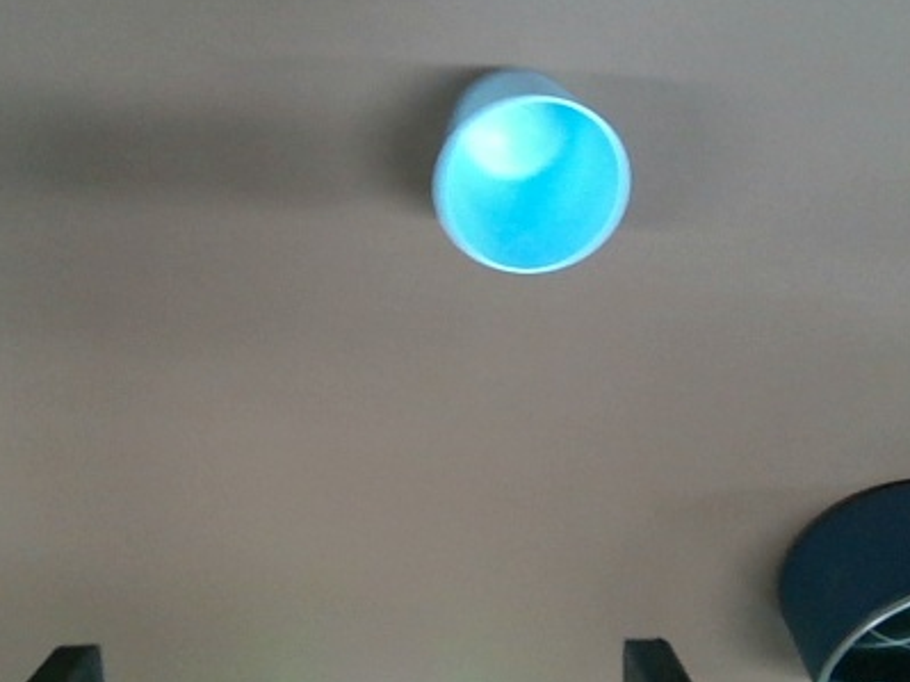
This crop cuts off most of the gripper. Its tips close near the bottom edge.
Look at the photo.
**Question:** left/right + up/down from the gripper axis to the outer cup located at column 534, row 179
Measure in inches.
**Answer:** 2.6 right / 4.0 up

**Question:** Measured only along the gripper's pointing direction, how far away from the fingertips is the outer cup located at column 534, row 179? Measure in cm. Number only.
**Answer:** 27.1

